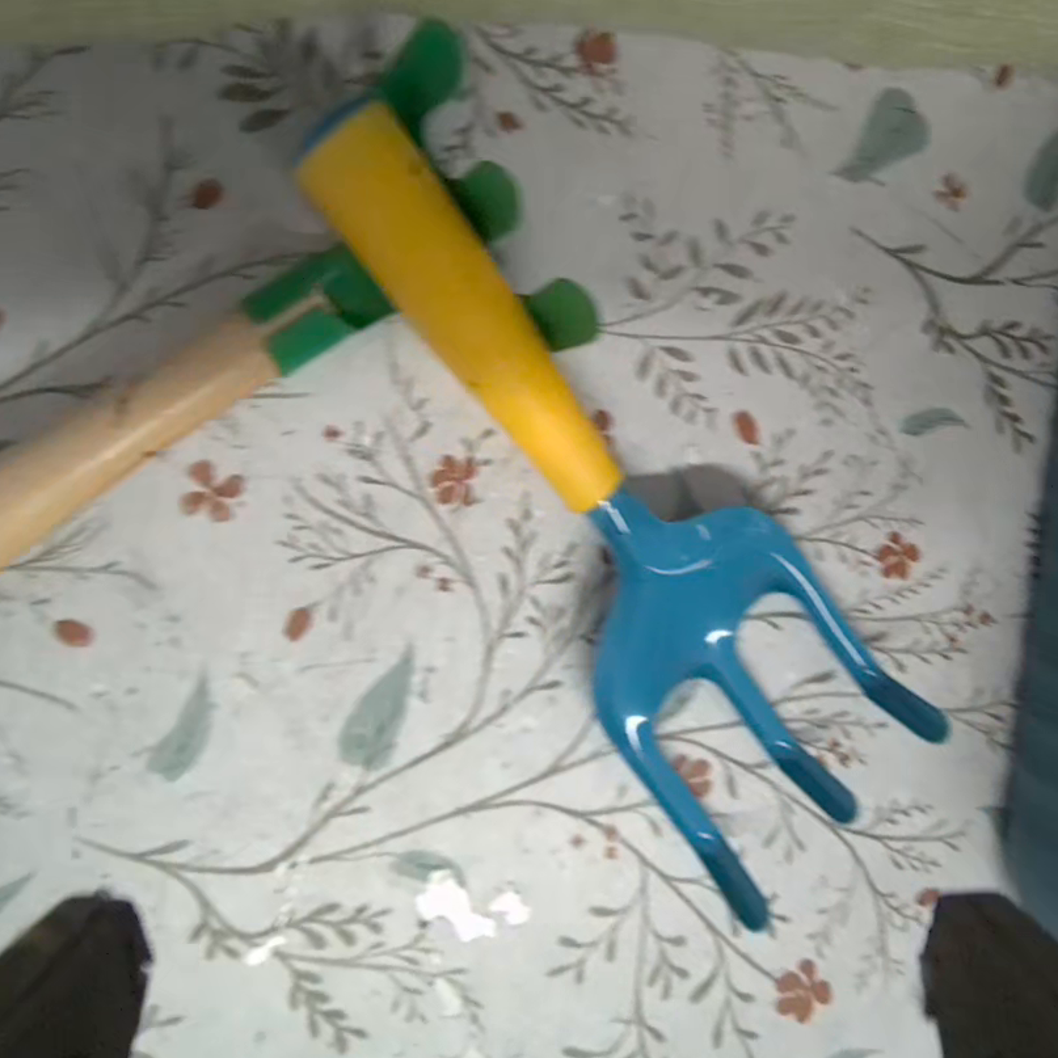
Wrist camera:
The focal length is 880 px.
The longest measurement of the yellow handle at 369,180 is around 102 millimetres.
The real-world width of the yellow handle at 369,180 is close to 22 millimetres.
